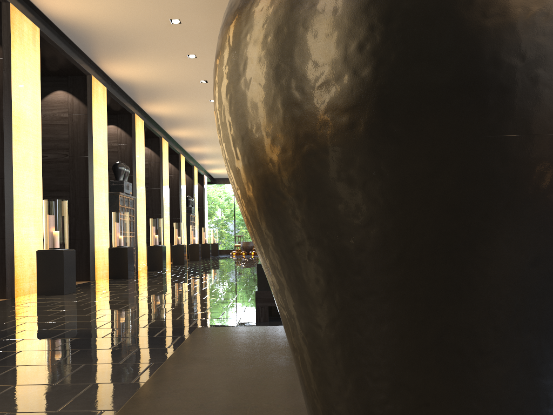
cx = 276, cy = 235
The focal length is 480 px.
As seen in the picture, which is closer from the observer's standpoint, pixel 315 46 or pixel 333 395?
pixel 315 46

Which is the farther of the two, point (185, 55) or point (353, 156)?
point (185, 55)

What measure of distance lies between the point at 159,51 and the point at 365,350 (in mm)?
9829

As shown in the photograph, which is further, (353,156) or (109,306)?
(109,306)

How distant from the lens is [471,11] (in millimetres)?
197

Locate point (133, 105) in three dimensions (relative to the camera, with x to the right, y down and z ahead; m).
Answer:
(-3.74, -3.40, 12.48)

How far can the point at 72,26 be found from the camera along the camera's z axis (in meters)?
8.03

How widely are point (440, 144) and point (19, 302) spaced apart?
689cm

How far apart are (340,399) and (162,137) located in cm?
1609

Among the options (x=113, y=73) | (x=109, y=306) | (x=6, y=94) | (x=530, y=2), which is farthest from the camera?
(x=113, y=73)

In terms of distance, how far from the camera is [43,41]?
7.97m

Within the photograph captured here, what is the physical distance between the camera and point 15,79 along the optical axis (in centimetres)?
686

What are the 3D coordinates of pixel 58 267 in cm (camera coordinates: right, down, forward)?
(-317, 46, 694)

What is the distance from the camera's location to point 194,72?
1029 cm

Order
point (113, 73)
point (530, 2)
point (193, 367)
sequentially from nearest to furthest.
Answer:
point (530, 2) < point (193, 367) < point (113, 73)

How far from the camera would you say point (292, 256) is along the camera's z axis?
0.90ft

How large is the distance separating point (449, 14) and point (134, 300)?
20.6 feet

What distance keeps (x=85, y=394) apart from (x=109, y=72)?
936 cm

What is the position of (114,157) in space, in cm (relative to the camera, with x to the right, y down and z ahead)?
(-424, -205, 1252)

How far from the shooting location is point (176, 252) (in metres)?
15.7

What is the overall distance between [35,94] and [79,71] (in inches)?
85.8

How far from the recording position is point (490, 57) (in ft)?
0.65

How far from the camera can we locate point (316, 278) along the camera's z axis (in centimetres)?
27
